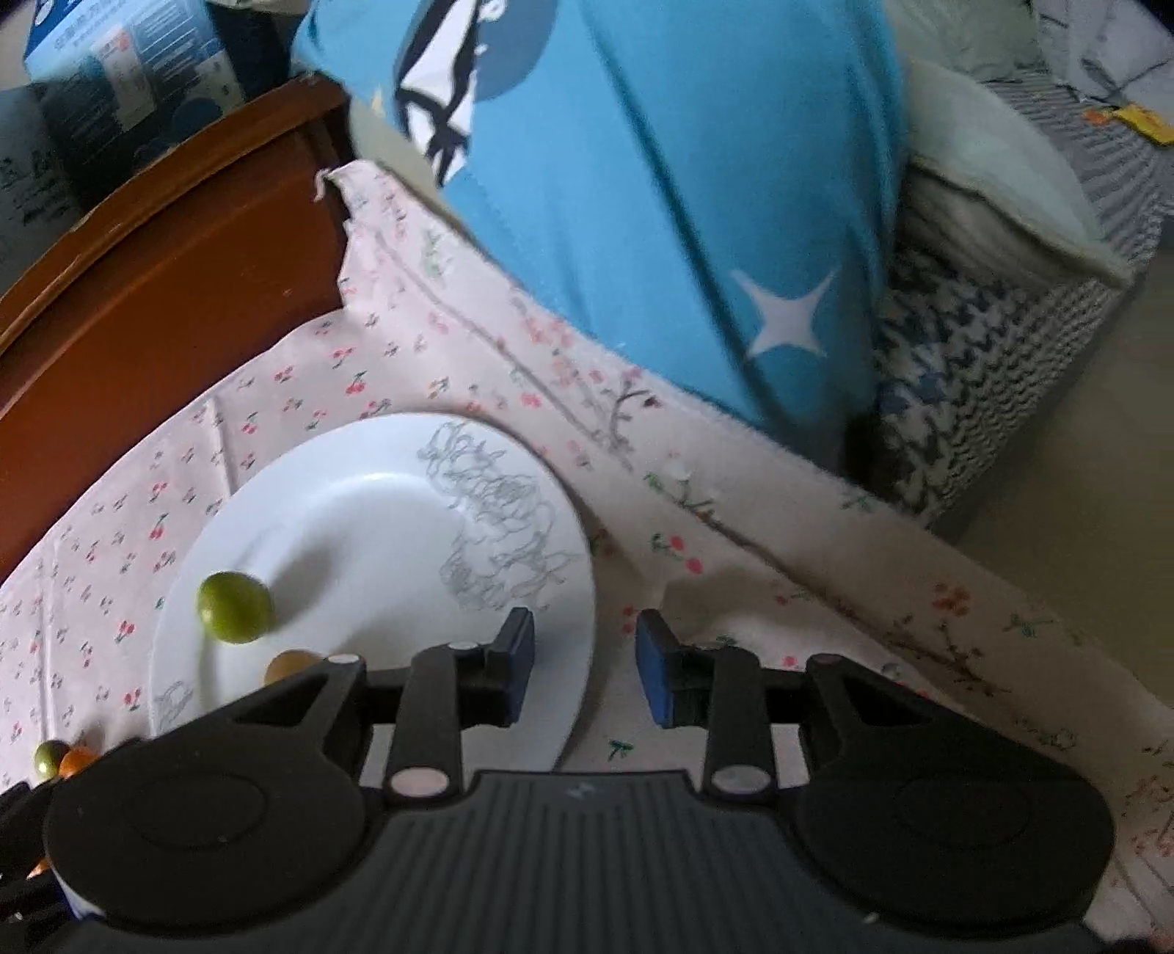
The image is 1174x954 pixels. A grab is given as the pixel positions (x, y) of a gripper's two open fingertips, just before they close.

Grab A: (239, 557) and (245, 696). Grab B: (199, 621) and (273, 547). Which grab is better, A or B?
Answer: A

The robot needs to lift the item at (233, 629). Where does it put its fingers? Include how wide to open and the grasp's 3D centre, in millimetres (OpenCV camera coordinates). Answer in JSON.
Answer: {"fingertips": [[208, 650], [287, 575]], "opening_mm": 53, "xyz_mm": [-141, 52, 196]}

